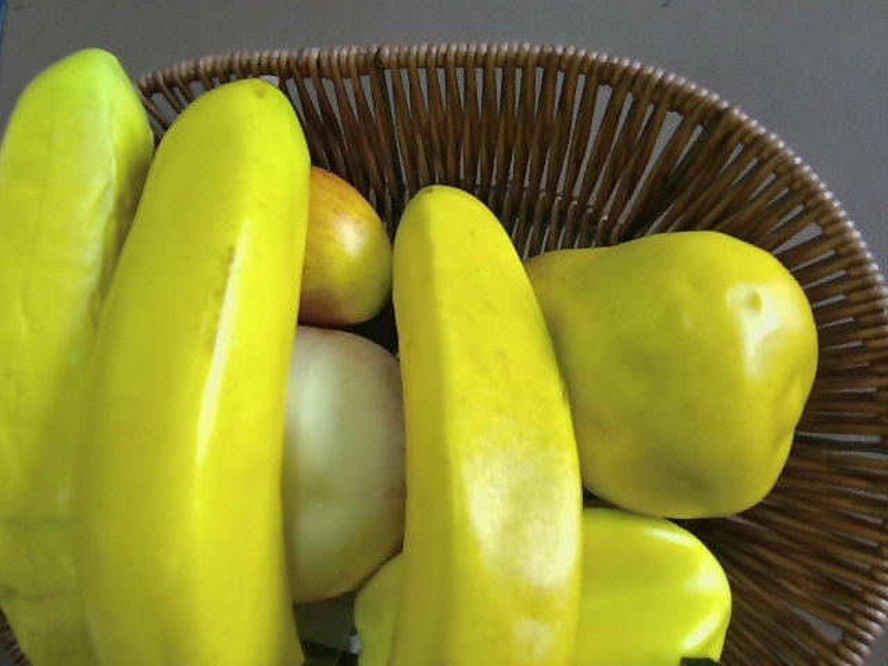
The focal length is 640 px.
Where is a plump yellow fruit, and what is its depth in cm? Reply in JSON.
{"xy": [494, 502], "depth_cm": 13.2}
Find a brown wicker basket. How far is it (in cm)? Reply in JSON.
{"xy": [590, 149], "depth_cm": 21.3}
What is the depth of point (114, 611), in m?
0.13
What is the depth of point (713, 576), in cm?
16.1
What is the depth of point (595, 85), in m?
0.19
